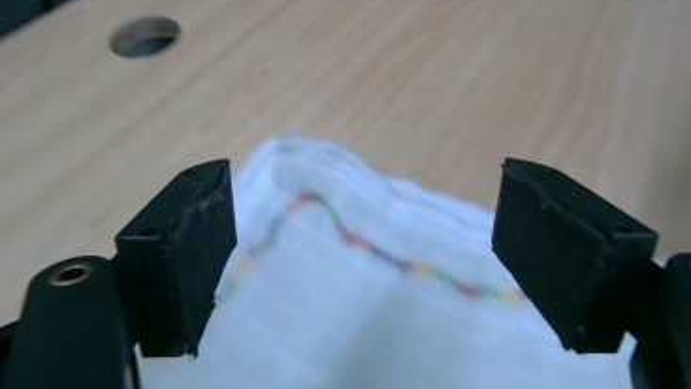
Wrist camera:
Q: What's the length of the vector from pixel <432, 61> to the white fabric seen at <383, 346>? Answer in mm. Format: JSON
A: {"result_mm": 188}
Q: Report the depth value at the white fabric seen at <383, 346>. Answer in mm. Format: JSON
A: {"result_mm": 167}
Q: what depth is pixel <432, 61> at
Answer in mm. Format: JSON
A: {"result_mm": 271}
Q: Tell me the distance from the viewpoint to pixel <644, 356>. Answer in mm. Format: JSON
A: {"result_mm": 68}
